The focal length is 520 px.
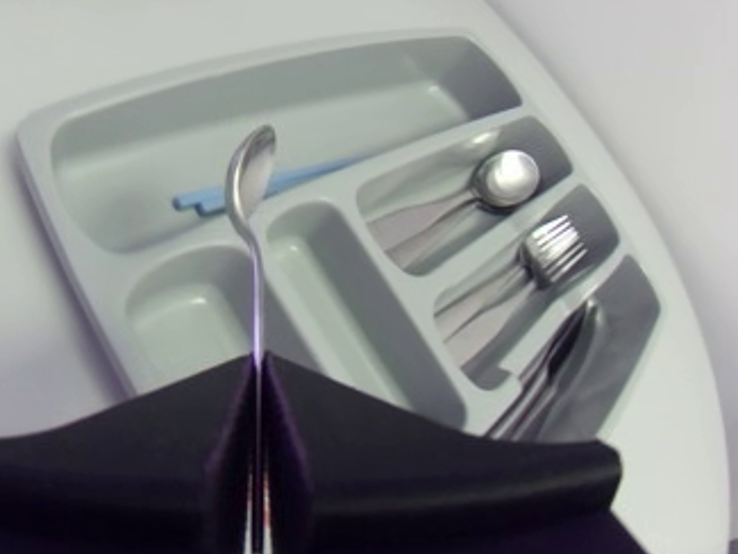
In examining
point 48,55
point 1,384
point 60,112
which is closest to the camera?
point 1,384

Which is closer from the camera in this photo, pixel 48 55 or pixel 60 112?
pixel 60 112

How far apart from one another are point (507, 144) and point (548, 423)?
20.6cm

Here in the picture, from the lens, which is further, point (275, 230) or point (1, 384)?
point (275, 230)

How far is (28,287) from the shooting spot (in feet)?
0.612

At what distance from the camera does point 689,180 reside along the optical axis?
56.0 centimetres

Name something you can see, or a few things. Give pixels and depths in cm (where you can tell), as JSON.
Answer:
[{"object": "small spoon", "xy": [253, 175]}, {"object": "organizer", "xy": [82, 135], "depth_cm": 20.5}]

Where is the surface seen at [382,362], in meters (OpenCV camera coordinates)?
(0.007, 0.042, 0.256)

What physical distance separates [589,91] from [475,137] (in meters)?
0.397

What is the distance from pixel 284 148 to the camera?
0.986ft

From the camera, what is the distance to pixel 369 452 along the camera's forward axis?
53 millimetres

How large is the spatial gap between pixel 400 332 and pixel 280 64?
16.0 cm

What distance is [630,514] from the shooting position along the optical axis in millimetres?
342

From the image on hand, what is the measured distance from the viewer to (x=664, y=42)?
1.691 ft

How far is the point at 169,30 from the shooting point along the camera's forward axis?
296mm

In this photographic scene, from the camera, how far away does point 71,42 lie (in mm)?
248

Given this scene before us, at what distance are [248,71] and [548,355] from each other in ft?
0.860

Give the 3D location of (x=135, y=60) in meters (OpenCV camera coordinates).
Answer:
(-0.139, -0.132, 0.270)
